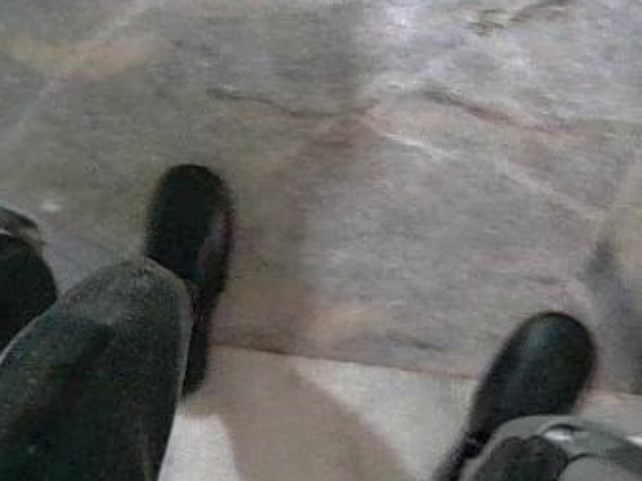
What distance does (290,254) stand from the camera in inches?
24.30

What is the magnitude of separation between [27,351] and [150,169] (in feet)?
1.891

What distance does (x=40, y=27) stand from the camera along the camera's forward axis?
25.60 inches

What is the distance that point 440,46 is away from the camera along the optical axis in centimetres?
59.2

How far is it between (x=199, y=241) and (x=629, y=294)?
1.092ft

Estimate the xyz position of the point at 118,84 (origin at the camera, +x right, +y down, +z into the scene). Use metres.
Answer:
(-0.164, -0.126, 0.638)

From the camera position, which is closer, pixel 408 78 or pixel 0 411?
pixel 0 411

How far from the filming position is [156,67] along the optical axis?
632 millimetres

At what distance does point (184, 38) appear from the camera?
627 millimetres

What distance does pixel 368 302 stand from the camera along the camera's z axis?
1.997 feet

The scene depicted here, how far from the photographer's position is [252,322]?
2.049ft

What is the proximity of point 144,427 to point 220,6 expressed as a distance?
0.580 meters

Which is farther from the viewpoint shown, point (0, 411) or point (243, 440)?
point (243, 440)

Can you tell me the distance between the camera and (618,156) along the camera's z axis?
0.568 meters

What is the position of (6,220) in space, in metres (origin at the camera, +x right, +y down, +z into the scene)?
(-0.133, -0.008, 0.331)

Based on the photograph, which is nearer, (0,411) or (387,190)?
(0,411)

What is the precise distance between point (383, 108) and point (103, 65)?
23.3 centimetres

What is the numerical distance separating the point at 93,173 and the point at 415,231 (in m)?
0.268

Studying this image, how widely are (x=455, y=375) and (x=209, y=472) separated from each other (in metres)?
0.222

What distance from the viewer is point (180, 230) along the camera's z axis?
24.20 inches

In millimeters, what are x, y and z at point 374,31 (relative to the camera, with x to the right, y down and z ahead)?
(41, -161, 601)
